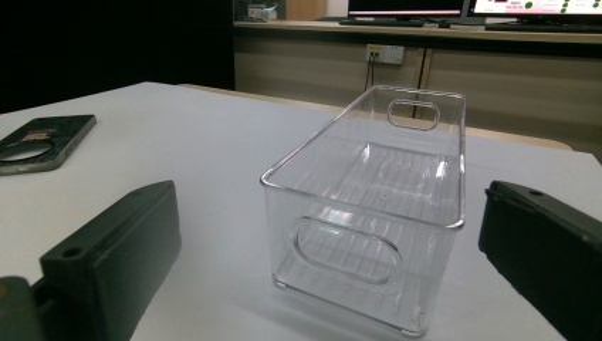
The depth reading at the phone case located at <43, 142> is 36.0 cm.
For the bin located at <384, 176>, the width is 9.7 cm.
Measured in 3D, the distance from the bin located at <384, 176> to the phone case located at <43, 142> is 39.2 cm.
